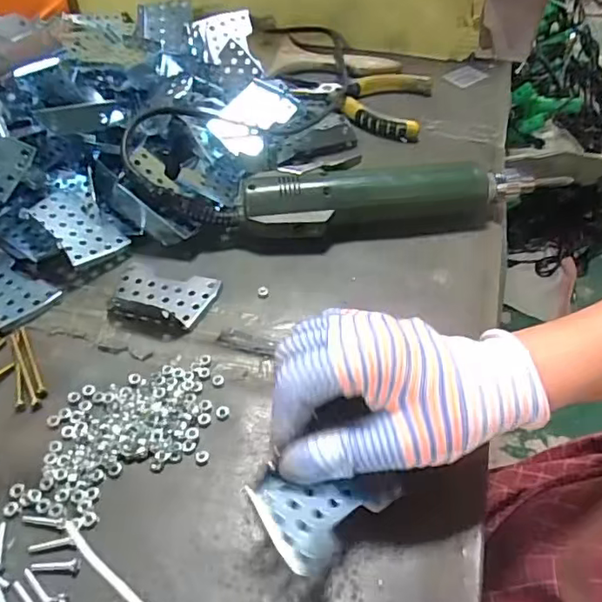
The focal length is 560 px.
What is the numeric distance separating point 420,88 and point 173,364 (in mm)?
375

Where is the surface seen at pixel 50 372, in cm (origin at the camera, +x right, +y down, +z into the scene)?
(-15.4, 4.4, 34.4)

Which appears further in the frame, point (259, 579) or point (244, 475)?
point (244, 475)

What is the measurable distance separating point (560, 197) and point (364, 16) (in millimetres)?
970

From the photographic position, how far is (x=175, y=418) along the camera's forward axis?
320 mm

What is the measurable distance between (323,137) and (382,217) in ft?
0.365

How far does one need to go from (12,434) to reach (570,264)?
1.384 metres

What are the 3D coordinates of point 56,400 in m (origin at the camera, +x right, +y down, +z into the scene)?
(-0.144, 0.059, 0.331)

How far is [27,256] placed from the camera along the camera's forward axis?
15.64 inches

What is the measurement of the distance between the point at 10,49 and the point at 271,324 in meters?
0.297

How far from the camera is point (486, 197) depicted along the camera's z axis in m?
0.425

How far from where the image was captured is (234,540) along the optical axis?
0.280 meters

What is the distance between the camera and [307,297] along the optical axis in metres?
0.387

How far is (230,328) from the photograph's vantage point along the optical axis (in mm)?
368

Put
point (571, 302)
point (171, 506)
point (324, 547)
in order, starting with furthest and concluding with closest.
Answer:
1. point (571, 302)
2. point (171, 506)
3. point (324, 547)

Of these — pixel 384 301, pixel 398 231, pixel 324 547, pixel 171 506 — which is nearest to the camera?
pixel 324 547

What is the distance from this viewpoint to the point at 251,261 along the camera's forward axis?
0.408 m

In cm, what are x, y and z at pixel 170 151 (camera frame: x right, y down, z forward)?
(-10.7, -12.3, 46.4)

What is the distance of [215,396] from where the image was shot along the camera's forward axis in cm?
33.2

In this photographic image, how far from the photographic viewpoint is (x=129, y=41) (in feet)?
1.644

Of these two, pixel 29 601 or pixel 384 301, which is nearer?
pixel 29 601

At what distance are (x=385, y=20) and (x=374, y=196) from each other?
29.2 centimetres

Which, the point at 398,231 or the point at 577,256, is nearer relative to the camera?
the point at 398,231
